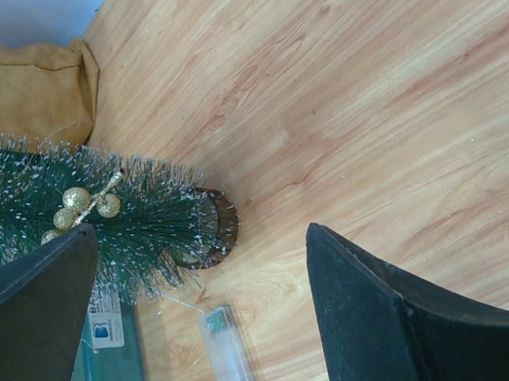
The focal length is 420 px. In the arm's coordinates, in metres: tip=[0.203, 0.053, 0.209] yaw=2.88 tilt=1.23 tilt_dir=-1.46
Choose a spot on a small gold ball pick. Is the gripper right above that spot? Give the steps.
Small gold ball pick: pixel (108, 207)
Where the gripper would land: (409, 250)
Offset right in the picture ≈ -0.094 m
Offset up in the picture ≈ 0.023 m
Picture right, in the arm's axes = (cos(yaw), sin(yaw)) = (cos(2.88), sin(2.88)) = (-0.966, 0.259)
Picture up, in the arm's axes = (-sin(yaw), cos(yaw)) = (-0.259, -0.966)
Move = offset right × picture right + offset up × picture up = -0.094 × (-0.966, 0.259) + 0.023 × (-0.259, -0.966) = (0.085, -0.047) m
Target = tip + move = (0.203, 0.053) + (0.085, -0.047) = (0.288, 0.006) m
Distance to move = √(0.085² + (-0.047)²) = 0.097 m
Lined up (within 0.02 m)? 0.097 ≥ 0.02, so no
